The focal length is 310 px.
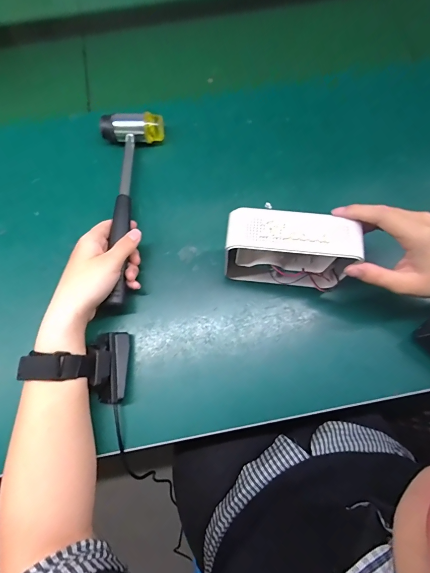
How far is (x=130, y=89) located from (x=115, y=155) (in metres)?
0.21

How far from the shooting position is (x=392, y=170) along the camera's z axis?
47.0cm

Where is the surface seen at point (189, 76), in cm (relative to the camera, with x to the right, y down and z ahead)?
(-4.1, -33.6, 50.1)

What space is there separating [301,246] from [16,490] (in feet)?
1.04

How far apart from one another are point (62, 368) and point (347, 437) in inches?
14.89

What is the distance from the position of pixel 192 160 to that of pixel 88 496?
0.41 meters

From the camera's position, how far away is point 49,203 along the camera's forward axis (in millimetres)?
400

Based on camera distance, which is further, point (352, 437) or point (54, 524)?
point (352, 437)

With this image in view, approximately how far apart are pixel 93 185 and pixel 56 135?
0.10 metres

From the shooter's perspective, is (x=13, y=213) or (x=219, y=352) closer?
(x=219, y=352)

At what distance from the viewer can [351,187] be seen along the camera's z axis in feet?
1.86

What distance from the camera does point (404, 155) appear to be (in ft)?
1.42

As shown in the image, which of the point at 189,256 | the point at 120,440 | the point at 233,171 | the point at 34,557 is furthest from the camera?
the point at 233,171

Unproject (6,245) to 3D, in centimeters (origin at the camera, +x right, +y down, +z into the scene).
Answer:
(-25.9, -5.0, 38.8)

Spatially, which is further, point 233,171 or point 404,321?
point 233,171

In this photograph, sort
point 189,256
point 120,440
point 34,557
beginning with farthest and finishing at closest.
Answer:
point 189,256
point 120,440
point 34,557

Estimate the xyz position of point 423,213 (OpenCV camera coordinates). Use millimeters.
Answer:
(181, -63, 272)

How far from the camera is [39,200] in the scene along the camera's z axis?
0.40m

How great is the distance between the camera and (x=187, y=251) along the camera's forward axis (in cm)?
38.2

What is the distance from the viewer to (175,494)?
0.51 m

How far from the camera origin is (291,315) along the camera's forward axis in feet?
1.19

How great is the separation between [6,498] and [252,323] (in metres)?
0.28

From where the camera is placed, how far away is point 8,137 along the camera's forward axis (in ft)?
1.42
